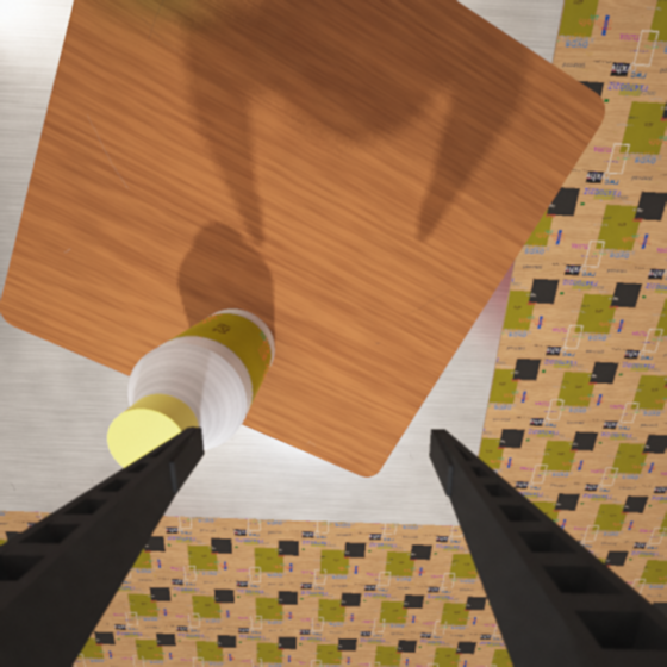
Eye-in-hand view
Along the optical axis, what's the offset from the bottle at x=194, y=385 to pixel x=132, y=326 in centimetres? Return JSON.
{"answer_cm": 9.6}
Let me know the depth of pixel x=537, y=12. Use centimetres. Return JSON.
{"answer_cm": 19.2}
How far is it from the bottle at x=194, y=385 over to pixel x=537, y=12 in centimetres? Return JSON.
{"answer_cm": 28.1}
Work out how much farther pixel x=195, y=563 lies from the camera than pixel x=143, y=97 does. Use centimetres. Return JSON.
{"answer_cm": 115.8}
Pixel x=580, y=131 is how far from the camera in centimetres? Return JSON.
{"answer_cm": 20.8}
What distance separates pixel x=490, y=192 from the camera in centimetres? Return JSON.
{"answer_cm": 21.7}
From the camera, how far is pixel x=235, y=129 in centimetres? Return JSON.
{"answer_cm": 20.6}
